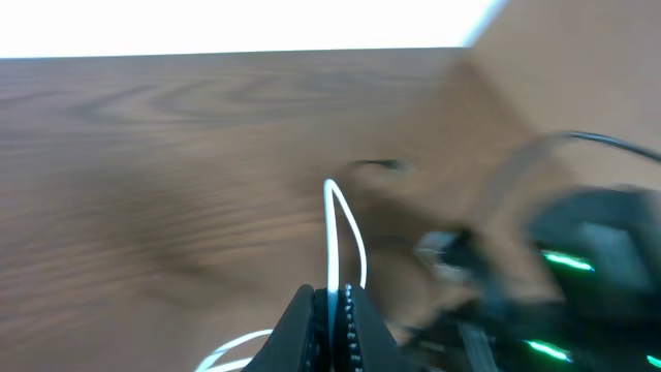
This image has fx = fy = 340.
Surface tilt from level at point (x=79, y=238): 0 deg
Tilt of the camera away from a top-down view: 40 deg
